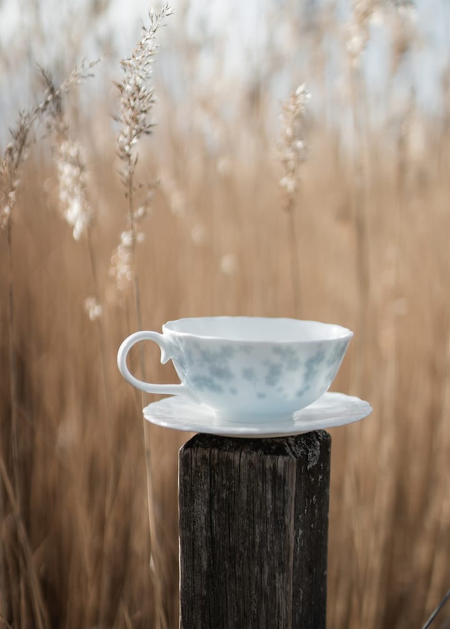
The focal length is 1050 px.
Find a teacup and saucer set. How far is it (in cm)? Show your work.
Location: (249, 376)
Endpoints: (119, 367), (368, 403)
Span in pixels = √((368 − 119)² + (403 − 367)²) = 252 px
Real span ≈ 15.8 cm
Depth = focal length × real span ÷ span in pixels = 1050 × 15.8 ÷ 252 = 65.8 cm
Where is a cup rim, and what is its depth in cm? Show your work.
Location: (259, 341)
Endpoints: (162, 326), (353, 334)
Span in pixels = √((353 − 162)² + (334 − 326)²) = 191 px
Real span ≈ 12.2 cm
Depth = focal length × real span ÷ span in pixels = 1050 × 12.2 ÷ 191 = 67.1 cm
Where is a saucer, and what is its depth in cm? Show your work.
Location: (299, 423)
Endpoints: (146, 419), (370, 411)
Span in pixels = √((370 − 146)² + (419 − 411)²) = 224 px
Real span ≈ 14.2 cm
Depth = focal length × real span ÷ span in pixels = 1050 × 14.2 ÷ 224 = 66.6 cm
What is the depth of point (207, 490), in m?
0.660
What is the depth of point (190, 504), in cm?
66.8
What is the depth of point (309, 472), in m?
0.669
